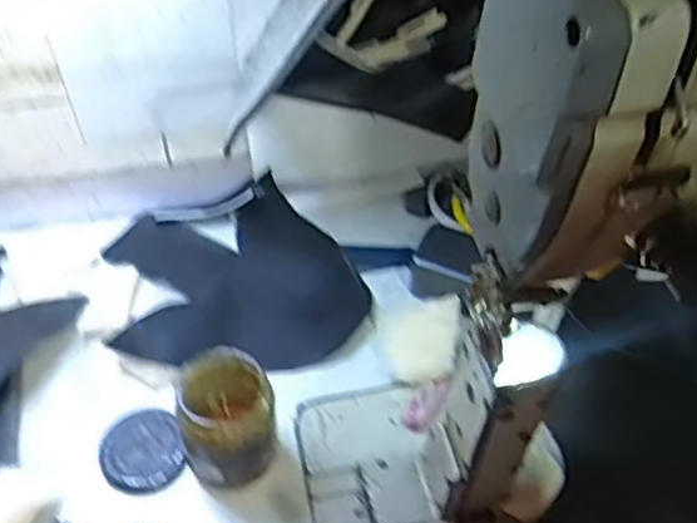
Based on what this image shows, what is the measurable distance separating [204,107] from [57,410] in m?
0.288

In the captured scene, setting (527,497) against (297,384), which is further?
(297,384)

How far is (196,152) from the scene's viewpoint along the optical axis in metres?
0.709

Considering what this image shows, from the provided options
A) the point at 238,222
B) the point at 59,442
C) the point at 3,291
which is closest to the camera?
the point at 59,442

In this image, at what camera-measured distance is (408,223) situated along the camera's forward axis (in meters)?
0.721

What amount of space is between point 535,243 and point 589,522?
11.83 inches

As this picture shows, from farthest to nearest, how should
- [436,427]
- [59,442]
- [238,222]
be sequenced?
[238,222] → [59,442] → [436,427]

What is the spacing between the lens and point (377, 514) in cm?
52.6

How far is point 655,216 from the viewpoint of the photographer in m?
0.271

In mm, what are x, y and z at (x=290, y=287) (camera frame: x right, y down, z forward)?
(-52, 24, 665)

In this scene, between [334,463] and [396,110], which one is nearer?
[334,463]

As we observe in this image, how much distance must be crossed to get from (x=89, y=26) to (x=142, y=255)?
0.660ft

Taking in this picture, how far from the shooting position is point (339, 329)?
638 mm

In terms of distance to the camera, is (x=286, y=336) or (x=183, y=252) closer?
(x=286, y=336)

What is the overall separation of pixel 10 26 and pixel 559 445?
1.712ft

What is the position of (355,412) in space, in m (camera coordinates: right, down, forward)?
(0.006, 0.120, 0.587)

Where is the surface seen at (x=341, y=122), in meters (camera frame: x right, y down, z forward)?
(-0.006, -0.137, 0.725)

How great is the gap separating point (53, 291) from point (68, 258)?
0.047 meters

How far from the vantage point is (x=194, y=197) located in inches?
28.94

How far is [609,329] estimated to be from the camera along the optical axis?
1.895 ft

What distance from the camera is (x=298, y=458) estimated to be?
0.562 metres

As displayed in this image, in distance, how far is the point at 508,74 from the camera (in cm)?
27.3

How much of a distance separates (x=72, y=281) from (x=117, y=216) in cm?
9.5
